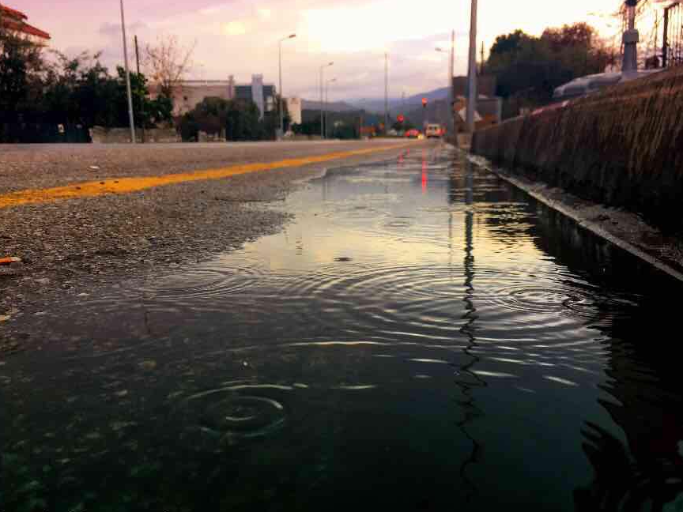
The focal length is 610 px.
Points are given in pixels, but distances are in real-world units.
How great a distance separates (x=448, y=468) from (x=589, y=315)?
5.20ft

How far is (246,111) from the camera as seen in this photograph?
63165 millimetres

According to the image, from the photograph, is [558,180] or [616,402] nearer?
[616,402]

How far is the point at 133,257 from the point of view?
4.05 metres

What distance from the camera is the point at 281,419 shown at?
1.72 m

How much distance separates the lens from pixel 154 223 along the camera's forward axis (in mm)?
5459

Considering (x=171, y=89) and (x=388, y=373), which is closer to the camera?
(x=388, y=373)

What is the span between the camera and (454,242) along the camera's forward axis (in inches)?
184

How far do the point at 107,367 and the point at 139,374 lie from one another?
0.48ft

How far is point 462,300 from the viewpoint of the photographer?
297 cm

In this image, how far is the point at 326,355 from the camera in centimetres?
221

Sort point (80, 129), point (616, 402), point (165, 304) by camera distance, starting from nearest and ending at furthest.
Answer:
point (616, 402) < point (165, 304) < point (80, 129)

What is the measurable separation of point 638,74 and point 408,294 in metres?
10.2

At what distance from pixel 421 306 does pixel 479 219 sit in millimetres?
3422

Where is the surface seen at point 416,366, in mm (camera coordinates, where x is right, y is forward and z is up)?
(260, 2115, -383)

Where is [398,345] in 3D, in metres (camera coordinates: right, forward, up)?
(0.22, 2.33, -0.34)

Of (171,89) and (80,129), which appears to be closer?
(80,129)

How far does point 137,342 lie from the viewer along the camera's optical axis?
238cm

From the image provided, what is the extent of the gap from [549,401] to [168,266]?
2.64 meters

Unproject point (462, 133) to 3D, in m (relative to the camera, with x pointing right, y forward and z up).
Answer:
(6.57, 33.29, 6.65)

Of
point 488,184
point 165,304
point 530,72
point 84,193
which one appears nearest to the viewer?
point 165,304

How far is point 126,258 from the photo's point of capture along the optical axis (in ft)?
13.2

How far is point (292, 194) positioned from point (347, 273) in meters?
5.23
